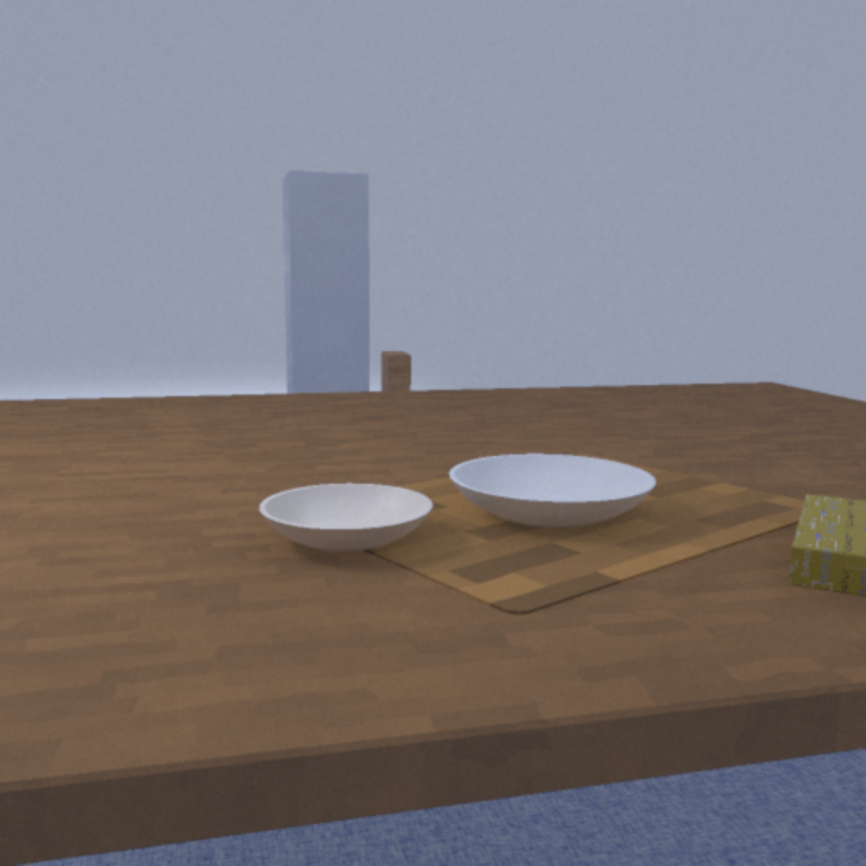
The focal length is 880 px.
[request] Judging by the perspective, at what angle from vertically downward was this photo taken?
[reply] Roughly 79 deg
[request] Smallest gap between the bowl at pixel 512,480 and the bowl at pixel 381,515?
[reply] Roughly 23 millimetres
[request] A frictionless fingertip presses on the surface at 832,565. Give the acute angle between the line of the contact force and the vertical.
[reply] Roughly 90 deg
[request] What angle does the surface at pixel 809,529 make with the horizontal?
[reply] Roughly 0 deg
